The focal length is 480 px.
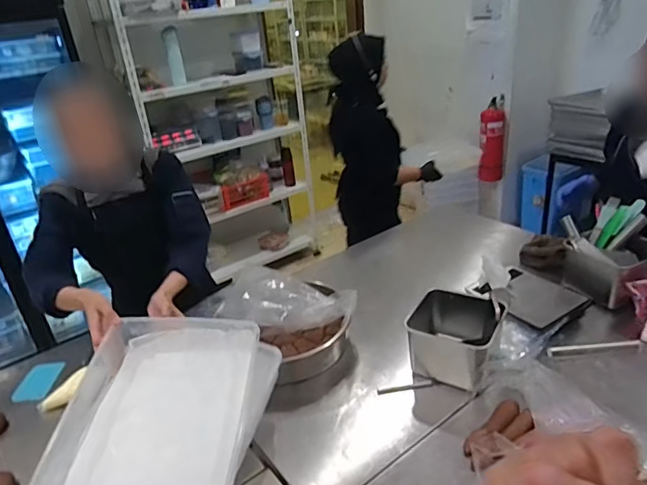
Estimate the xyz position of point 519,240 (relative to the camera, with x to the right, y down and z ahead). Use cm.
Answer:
(62.1, -0.7, 153.3)

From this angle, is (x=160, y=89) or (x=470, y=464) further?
(x=160, y=89)

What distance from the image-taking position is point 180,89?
8.098 feet

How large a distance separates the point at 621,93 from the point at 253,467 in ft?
4.342

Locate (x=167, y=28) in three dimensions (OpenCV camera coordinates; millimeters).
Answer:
(-726, -997, 2258)

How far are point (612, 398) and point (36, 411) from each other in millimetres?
1174

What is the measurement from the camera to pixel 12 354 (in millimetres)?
2315

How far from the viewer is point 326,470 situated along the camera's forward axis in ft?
2.771

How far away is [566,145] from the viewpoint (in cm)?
243.8

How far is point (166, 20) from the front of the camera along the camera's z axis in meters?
2.224

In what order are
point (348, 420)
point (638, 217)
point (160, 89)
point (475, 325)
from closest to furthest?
point (348, 420)
point (475, 325)
point (638, 217)
point (160, 89)

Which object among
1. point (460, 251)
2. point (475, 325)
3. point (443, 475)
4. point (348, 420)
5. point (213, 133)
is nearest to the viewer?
point (443, 475)

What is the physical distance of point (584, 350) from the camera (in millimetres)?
1036

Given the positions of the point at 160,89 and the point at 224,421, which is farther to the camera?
the point at 160,89

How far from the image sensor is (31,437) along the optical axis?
0.969m

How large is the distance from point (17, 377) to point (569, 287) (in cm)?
135.7

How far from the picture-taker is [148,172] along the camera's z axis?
1.236 metres

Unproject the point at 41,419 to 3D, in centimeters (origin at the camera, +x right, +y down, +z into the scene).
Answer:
(-58.8, 36.9, 100.8)

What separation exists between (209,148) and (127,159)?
4.892ft

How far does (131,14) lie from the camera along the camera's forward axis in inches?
83.53

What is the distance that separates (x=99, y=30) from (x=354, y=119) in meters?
1.396

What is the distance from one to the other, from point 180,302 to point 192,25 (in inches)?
66.32

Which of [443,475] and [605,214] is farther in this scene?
[605,214]
